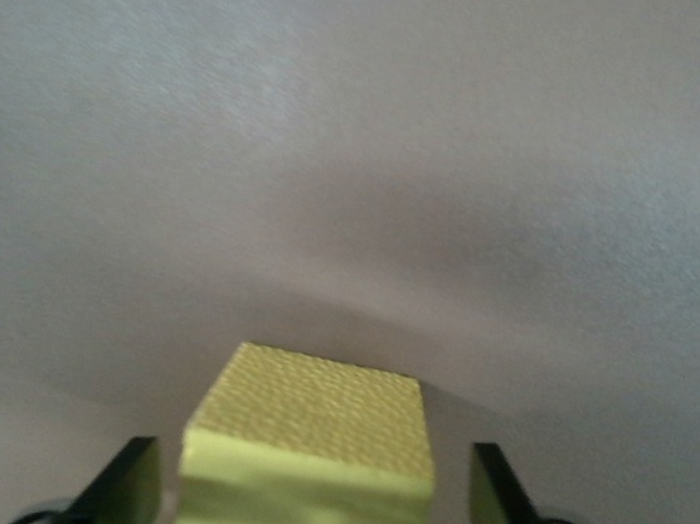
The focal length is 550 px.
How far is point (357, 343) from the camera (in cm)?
18.4
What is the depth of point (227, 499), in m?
0.130
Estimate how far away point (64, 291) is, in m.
0.185
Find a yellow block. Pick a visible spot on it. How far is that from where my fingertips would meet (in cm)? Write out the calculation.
Where the fingertips would meet: pixel (315, 472), depth ≈ 16.4 cm
Yellow block: pixel (306, 468), depth ≈ 12.7 cm
Forward = object depth - fingertip depth = 12.7 - 16.4 = -3.7 cm
Right of the fingertips ≈ 0.0 cm
Down from the fingertips ≈ -1.5 cm
Total distance = sqrt(forward^2 + right^2 + down^2) = sqrt((-3.7)^2 + 0.0^2 + (-1.5)^2) = 4.0 cm
